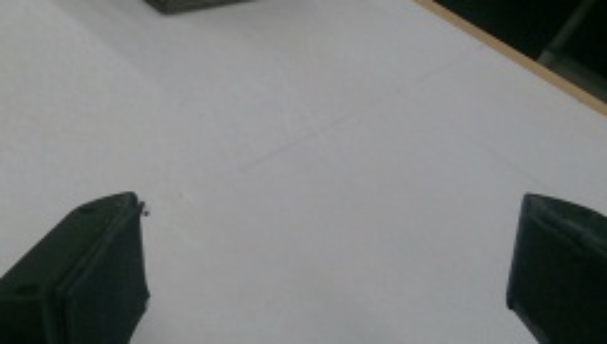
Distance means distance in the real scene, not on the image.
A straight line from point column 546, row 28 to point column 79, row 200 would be 162.7 cm long.
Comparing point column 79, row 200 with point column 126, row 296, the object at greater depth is point column 79, row 200.
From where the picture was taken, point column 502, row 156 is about 28.7 cm away.
